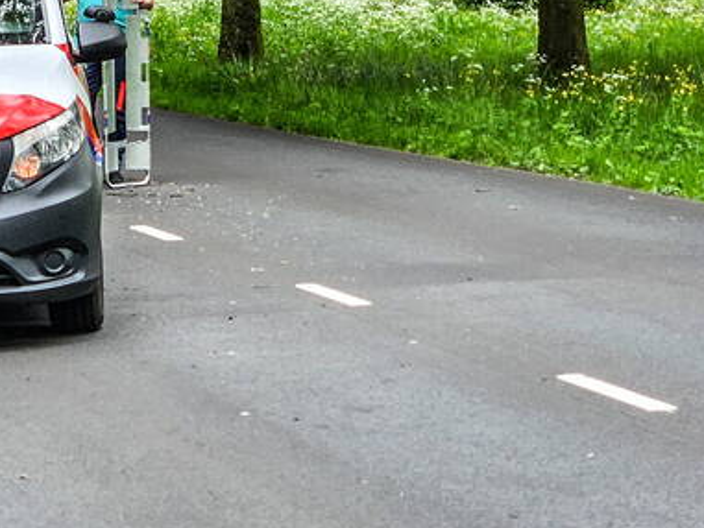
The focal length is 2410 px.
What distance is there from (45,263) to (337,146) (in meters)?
10.6

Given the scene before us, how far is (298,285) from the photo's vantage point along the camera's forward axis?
40.5 feet

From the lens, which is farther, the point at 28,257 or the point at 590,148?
the point at 590,148

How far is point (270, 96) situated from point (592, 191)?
811 cm

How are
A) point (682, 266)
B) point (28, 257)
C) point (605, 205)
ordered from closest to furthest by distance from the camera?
point (28, 257) < point (682, 266) < point (605, 205)

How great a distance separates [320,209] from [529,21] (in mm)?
19035

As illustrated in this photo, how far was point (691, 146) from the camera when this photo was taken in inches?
734

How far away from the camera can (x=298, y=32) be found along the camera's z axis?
3320cm

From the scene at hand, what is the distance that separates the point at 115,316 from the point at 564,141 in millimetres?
8924

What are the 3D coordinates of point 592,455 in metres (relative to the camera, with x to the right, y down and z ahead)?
(0.80, 0.64, 8.20)

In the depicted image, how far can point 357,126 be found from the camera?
21959 millimetres

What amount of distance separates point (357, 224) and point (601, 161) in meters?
4.02

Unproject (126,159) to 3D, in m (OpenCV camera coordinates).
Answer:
(-1.60, -0.74, 17.12)

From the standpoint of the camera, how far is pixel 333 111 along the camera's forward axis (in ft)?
75.9

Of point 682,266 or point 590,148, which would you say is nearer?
point 682,266

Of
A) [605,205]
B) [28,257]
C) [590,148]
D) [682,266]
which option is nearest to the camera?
[28,257]

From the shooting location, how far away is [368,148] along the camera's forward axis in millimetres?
20724

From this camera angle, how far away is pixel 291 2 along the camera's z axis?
1651 inches

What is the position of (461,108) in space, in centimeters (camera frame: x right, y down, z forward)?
(99, -142, 2199)

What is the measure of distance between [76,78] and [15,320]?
1233mm

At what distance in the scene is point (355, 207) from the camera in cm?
1591

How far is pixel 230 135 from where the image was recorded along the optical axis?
2197 cm
